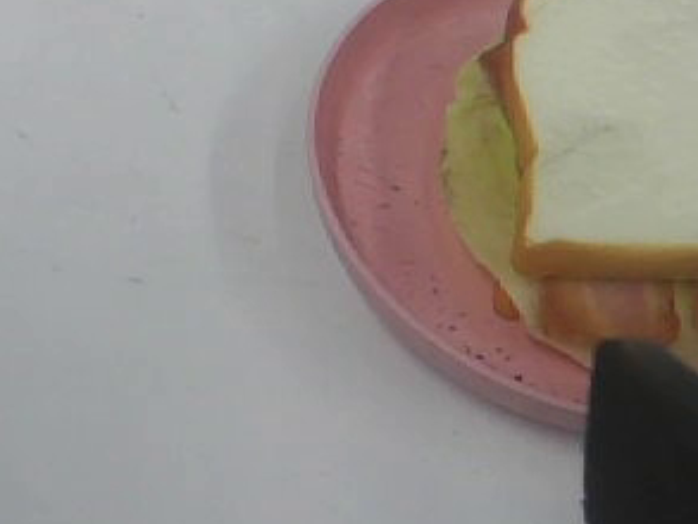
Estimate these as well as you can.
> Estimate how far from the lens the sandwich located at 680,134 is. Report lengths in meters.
approx. 0.402 meters
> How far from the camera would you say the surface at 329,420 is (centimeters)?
approx. 39.8 centimeters
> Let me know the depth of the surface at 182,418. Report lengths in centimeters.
approx. 39.5 centimeters
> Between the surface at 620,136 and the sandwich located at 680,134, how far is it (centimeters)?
approx. 2.0 centimeters
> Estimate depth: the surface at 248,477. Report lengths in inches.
approx. 15.2 inches
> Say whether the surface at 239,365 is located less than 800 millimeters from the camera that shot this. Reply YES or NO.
YES
